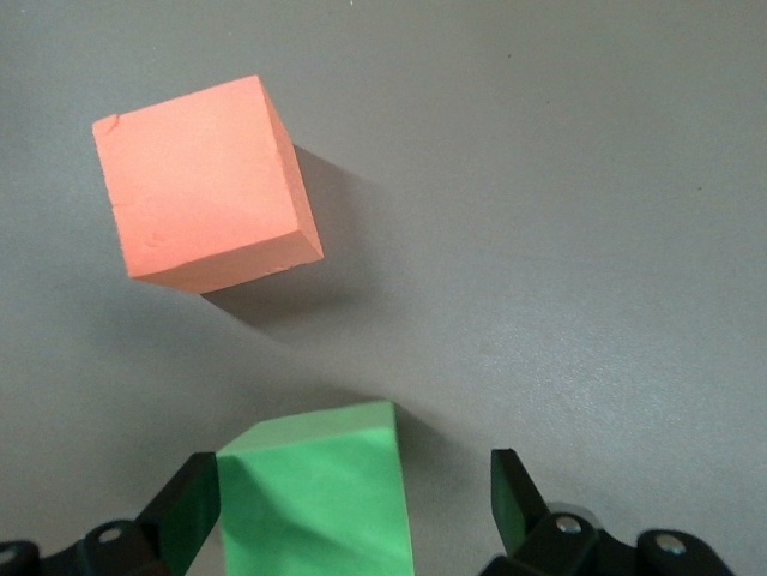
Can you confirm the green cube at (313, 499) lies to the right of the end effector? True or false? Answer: false
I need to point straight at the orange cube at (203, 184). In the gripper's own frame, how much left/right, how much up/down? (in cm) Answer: Go 5.3 centimeters to the left and 9.6 centimeters up.
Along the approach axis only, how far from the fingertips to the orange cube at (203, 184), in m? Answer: The orange cube at (203, 184) is 0.009 meters ahead.
